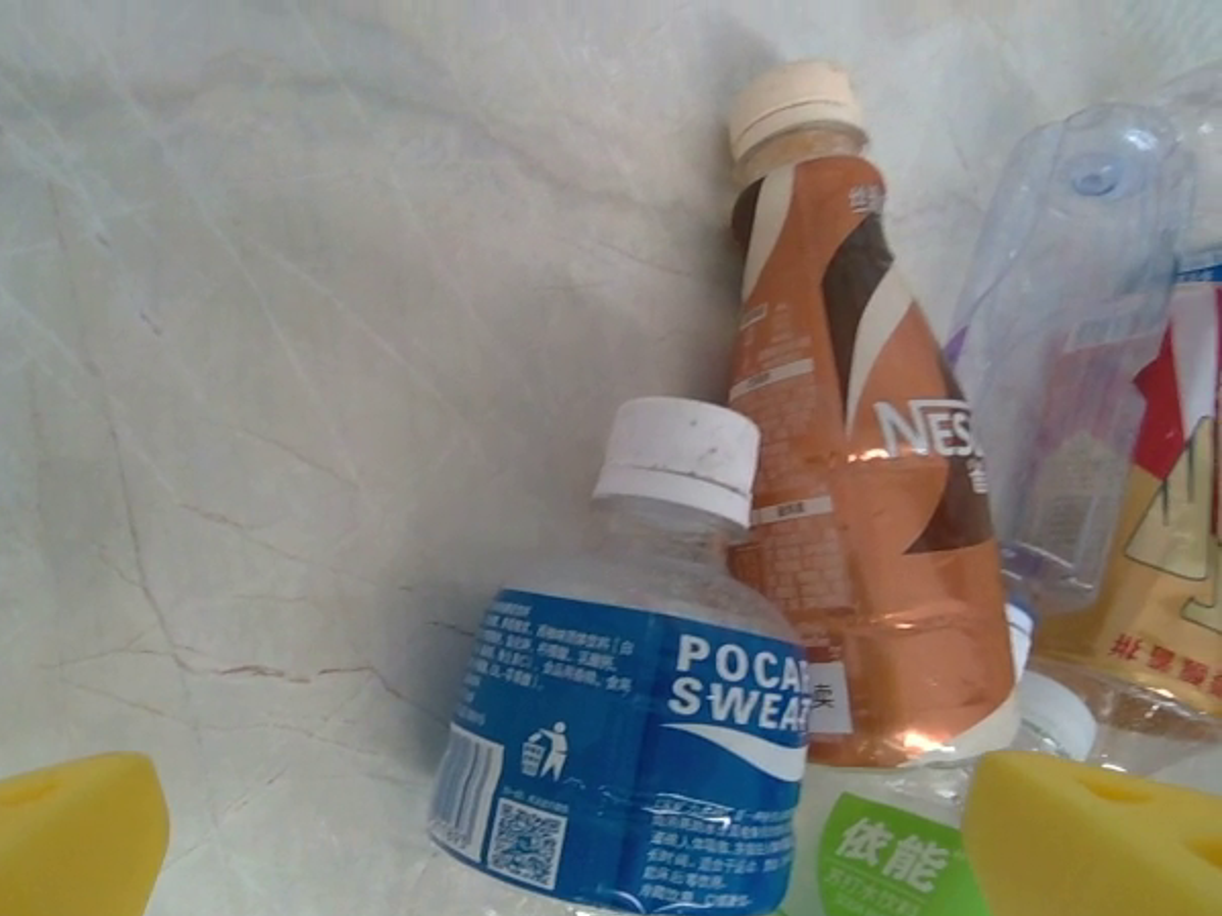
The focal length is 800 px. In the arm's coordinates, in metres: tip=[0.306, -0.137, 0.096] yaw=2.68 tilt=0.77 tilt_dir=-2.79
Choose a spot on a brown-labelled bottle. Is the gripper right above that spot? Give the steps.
Brown-labelled bottle: pixel (855, 470)
Going straight down, the gripper lands at: (341, 698)
Offset right in the picture ≈ 0.089 m
Offset up in the picture ≈ 0.045 m
Picture right, in the arm's axes = (cos(yaw), sin(yaw)) = (cos(2.68), sin(2.68)) = (-0.895, 0.445)
Picture up, in the arm's axes = (-sin(yaw), cos(yaw)) = (-0.445, -0.895)
Move = offset right · picture right + offset up · picture up = 0.089 · (-0.895, 0.445) + 0.045 · (-0.445, -0.895) = (-0.100, -0.001) m
Target = tip + move = (0.306, -0.137) + (-0.100, -0.001) = (0.206, -0.138) m
Length of the move = √((-0.100)² + (-0.001)²) = 0.100 m
Lined up (within 0.02 m)? 0.100 ≥ 0.02, so no
